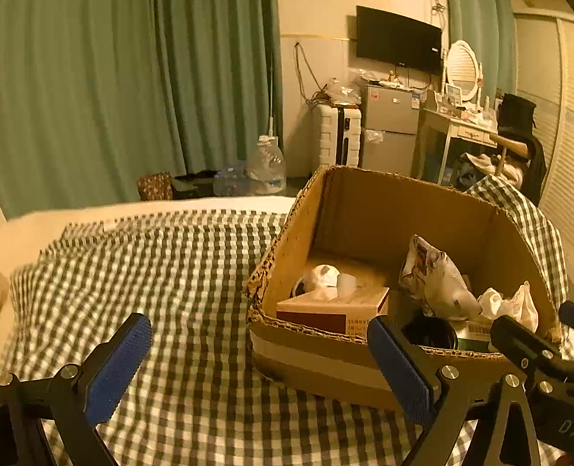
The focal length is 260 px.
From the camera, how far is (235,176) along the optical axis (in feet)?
5.361

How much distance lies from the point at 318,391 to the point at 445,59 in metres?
2.311

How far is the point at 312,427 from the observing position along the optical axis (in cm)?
20.7

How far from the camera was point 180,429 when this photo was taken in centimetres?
19.4

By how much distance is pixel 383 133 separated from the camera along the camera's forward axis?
155.2cm

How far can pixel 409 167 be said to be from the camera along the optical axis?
5.607 ft

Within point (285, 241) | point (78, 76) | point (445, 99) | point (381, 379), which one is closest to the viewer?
point (381, 379)

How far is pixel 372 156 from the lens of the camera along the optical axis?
163.2 centimetres

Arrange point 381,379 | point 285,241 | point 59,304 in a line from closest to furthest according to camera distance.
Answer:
point 381,379 → point 285,241 → point 59,304

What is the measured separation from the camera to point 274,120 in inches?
74.93

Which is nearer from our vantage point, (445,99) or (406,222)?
(406,222)

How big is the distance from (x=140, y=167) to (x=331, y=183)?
164.6cm

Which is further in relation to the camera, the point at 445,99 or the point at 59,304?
the point at 445,99

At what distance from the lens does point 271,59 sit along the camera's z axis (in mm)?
1630

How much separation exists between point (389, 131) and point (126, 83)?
171.5cm

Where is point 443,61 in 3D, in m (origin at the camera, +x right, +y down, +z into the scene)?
(1.267, -1.334, 1.456)

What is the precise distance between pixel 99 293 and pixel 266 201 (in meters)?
0.347

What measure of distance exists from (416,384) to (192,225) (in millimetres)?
433

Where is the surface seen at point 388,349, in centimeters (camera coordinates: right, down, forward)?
(3.8, 4.2, 8.5)

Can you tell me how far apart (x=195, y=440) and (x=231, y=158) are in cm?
211.0

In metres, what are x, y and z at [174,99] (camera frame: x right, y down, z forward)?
(-0.856, -1.063, 1.740)

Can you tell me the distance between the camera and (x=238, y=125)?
1943mm

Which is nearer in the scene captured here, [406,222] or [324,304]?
[324,304]
